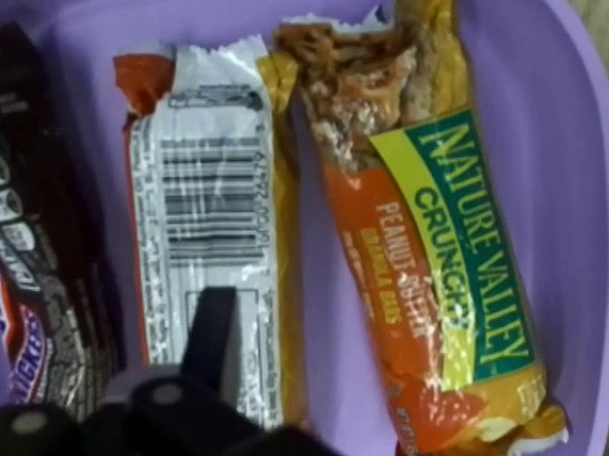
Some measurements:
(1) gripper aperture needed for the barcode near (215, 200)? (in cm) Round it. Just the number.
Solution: 2
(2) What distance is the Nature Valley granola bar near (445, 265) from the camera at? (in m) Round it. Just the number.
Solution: 0.19
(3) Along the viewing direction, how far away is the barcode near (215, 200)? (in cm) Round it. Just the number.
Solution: 19
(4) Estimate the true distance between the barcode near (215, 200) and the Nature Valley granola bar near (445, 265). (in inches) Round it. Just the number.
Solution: 2
